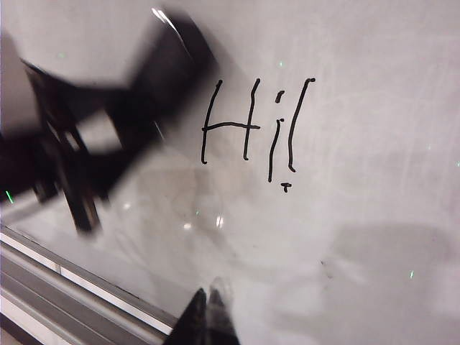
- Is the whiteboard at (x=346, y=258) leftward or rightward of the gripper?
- right
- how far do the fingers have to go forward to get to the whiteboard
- 5.3 inches
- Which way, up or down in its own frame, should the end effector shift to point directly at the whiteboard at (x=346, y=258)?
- down
